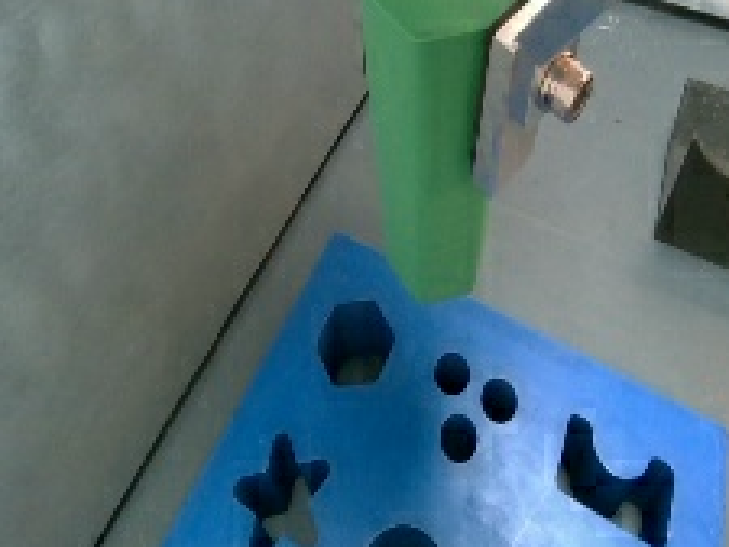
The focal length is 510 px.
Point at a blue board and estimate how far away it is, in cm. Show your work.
Location: (461, 441)
Edge pixels: (231, 425), (717, 425)
Apparent span = 717 − 231 = 486 px
Physical span ≈ 24.5 cm
Depth = focal length × physical span ÷ apparent span = 510 × 24.5 ÷ 486 = 25.7 cm
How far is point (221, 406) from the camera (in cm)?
31.8
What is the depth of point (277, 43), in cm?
39.5
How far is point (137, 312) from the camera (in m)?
0.30
